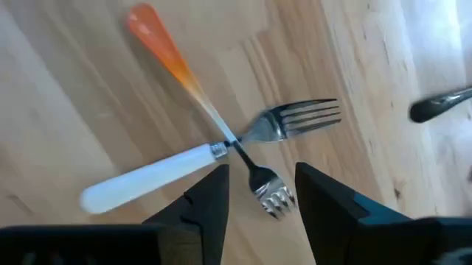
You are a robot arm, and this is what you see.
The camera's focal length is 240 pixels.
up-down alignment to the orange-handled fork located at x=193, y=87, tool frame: 2.9 centimeters up
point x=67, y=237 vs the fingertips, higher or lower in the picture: lower
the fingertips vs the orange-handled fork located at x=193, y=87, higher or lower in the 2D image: lower
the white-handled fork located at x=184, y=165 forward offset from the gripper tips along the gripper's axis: 4.0 centimeters
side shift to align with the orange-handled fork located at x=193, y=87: 4.0 centimeters left
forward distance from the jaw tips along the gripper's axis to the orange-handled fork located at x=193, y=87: 5.4 centimeters
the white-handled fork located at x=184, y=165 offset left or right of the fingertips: 4.6 centimeters left
